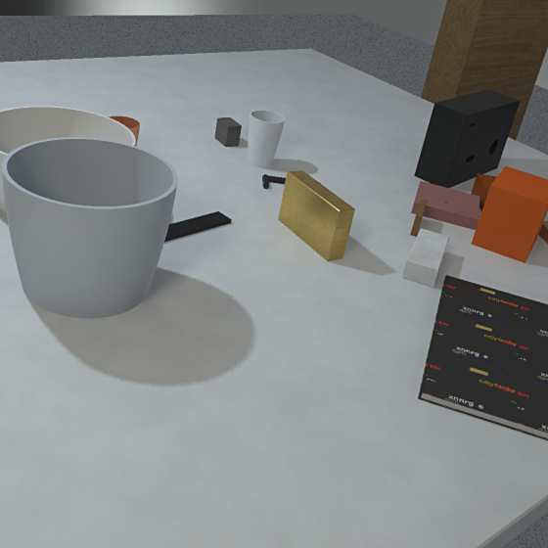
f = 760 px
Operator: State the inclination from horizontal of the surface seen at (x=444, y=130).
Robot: 90°
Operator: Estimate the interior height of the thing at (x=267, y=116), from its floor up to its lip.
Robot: 7 cm
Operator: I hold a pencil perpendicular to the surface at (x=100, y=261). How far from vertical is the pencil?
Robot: 82°
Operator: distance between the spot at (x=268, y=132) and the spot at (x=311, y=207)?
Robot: 22 cm
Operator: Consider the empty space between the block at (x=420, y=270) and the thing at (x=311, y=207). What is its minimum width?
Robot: 8 cm
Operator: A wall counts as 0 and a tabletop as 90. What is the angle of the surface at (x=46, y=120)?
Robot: 5°
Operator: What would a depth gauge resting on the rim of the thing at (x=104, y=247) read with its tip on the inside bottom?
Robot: 13 cm
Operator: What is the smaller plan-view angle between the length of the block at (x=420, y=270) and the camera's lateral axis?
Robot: 71°
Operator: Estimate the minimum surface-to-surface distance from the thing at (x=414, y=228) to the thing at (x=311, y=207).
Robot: 14 cm
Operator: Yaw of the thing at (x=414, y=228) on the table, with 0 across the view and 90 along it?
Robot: 74°
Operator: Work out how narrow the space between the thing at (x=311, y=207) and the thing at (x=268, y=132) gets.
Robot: 15 cm
